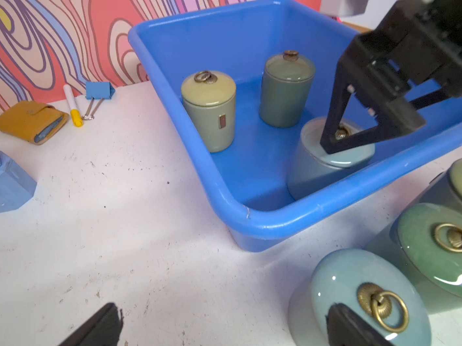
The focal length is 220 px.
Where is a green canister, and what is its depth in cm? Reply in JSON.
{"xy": [286, 89], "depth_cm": 34.0}
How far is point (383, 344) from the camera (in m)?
0.069
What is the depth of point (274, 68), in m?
0.340
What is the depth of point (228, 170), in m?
0.340
